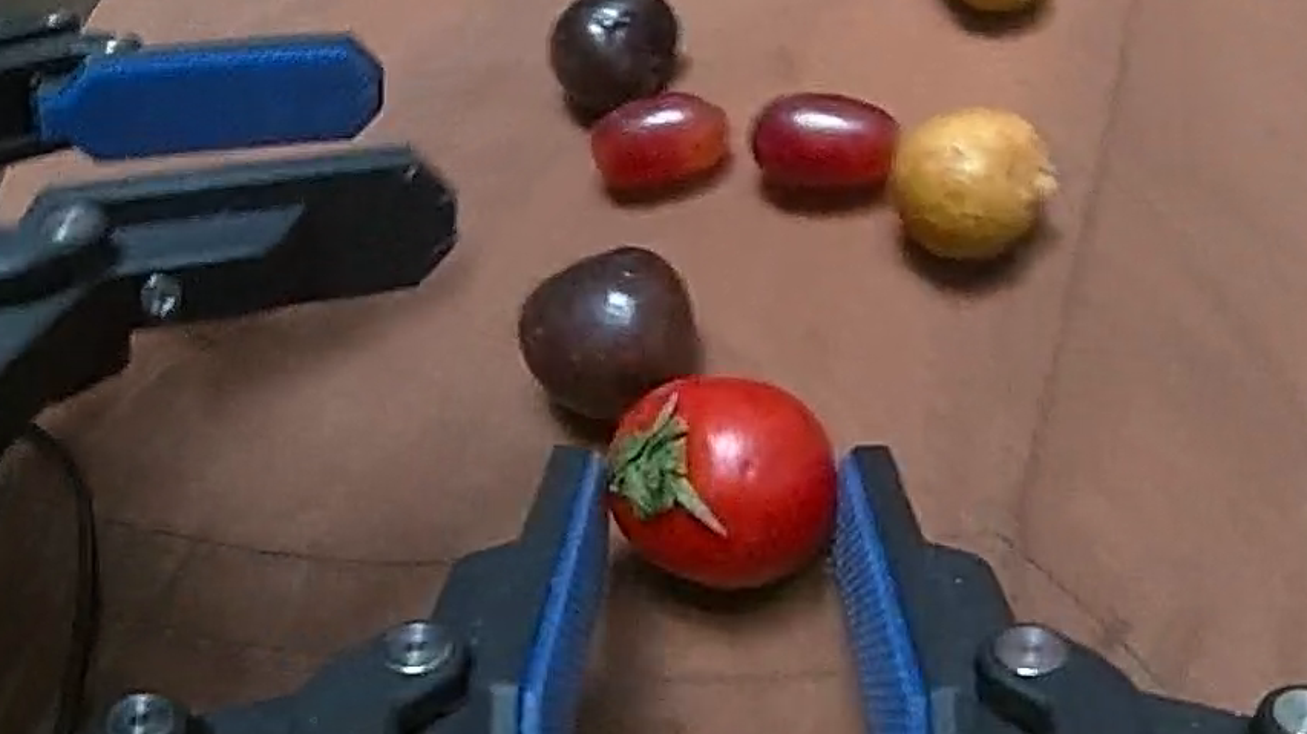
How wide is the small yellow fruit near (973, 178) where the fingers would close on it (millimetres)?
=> Approx. 27 mm
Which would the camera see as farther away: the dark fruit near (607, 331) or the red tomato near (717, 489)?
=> The dark fruit
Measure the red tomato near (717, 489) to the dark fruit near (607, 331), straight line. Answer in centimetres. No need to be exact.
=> Approx. 4 cm
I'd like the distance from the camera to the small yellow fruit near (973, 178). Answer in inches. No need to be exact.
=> Approx. 6 in
